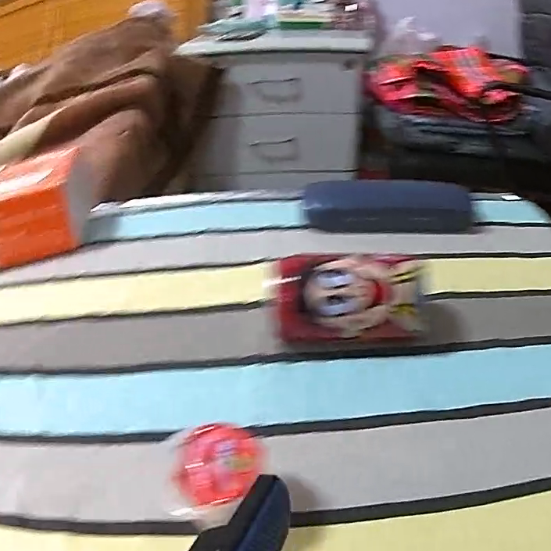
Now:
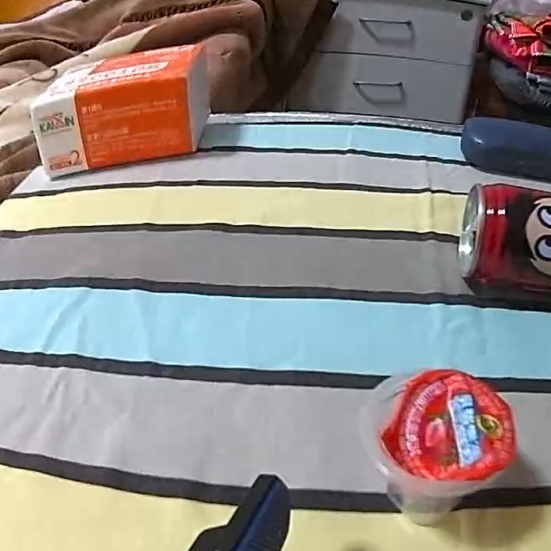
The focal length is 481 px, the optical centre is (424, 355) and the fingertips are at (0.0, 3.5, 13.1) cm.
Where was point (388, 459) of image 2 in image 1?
[179, 496]
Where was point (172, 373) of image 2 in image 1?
[57, 441]
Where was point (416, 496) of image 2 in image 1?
[212, 522]
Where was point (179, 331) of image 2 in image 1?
[64, 407]
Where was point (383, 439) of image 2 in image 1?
[174, 481]
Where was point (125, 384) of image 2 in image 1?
[25, 453]
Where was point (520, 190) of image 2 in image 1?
[313, 257]
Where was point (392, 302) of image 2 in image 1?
[219, 367]
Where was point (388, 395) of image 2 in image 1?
[174, 446]
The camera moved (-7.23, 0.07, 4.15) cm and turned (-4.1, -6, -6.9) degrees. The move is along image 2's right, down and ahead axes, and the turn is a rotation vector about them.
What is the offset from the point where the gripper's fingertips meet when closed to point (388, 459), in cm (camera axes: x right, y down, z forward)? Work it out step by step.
Same point in image 1: (179, 496)
Lens distortion: too large to triangulate
Depth by eye: about 13.0 cm
Right of the camera = (x - centre x) * depth / focal length = (388 - 424) * 13.0 / 481 = -1.0 cm
Down from the camera = (y - centre y) * depth / focal length = (459 - 355) * 13.0 / 481 = 2.8 cm
From the fingertips = (right, down, depth) - fingertips = (-1.0, 2.8, 13.0) - (0.0, 3.5, 13.1) = (-1.0, -0.7, -0.1) cm
Is that point where the fingertips would close? yes
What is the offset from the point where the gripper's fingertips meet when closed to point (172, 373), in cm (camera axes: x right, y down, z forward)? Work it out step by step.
Same point in image 1: (57, 441)
Lens distortion: too large to triangulate
Depth by eye: about 17.5 cm
Right of the camera: about -10.1 cm
Down from the camera: about 0.7 cm
From the fingertips = (right, down, depth) - fingertips = (-10.1, 0.7, 17.5) - (0.0, 3.5, 13.1) = (-10.1, -2.8, 4.4) cm
Is that point where the fingertips would close? no
